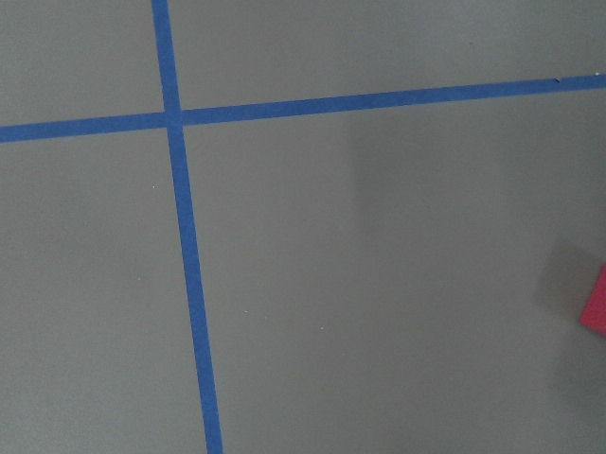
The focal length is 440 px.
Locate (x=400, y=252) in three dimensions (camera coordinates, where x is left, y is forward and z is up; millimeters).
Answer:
(-66, 300, -16)

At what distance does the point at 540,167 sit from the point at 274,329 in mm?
218

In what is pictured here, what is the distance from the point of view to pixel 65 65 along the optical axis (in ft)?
0.901

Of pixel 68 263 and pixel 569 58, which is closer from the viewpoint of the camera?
pixel 68 263

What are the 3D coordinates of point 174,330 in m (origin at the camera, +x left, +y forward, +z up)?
(0.083, 0.284, -0.066)

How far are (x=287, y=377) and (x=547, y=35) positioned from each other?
30.0 centimetres

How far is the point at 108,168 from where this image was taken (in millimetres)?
278

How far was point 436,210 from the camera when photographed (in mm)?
302

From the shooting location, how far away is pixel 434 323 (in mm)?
303

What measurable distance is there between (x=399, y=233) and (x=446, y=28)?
0.145 meters

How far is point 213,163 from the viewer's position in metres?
0.286

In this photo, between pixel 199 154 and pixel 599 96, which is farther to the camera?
pixel 599 96

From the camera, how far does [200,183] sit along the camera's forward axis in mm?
285

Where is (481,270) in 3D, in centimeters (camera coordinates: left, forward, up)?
(-12.4, 30.7, -2.9)

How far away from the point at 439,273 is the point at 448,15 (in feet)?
0.585

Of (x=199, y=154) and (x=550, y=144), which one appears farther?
(x=550, y=144)

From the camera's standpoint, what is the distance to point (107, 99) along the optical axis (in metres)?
0.278

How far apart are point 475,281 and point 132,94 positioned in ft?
0.856

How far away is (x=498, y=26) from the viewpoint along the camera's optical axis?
12.05 inches

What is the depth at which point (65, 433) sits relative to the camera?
0.910ft

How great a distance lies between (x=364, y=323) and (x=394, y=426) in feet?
0.245
